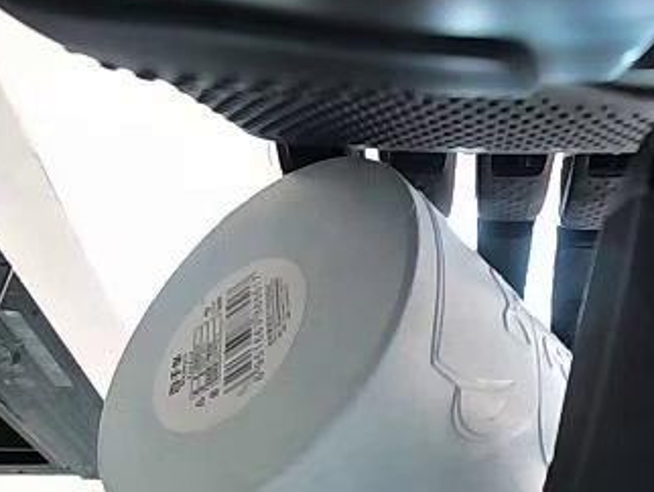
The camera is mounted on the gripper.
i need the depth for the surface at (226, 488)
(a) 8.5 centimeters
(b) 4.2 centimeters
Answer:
(a)
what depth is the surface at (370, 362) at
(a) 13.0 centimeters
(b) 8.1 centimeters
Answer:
(b)
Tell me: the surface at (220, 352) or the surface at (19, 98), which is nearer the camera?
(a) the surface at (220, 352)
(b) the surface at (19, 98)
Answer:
(a)
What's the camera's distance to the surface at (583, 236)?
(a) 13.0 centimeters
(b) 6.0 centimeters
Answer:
(a)
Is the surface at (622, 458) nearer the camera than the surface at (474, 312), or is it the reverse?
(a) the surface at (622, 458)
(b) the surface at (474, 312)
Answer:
(a)
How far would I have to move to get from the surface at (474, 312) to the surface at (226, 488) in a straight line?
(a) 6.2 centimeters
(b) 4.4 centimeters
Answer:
(b)
